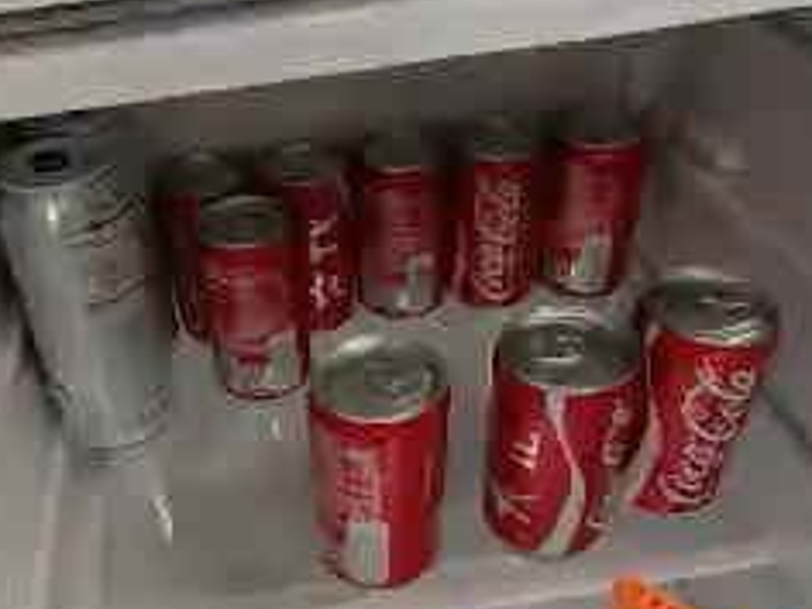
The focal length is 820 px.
With a horizontal ruler's zero at the left edge of the photo, which has the larger reading, the red can @ 380,400 or the silver can @ 73,232?
The red can
If the silver can @ 73,232 were nudged slightly to the right from the camera's view, would the silver can @ 73,232 and the red can @ 380,400 end up further apart or closer together?
Closer together
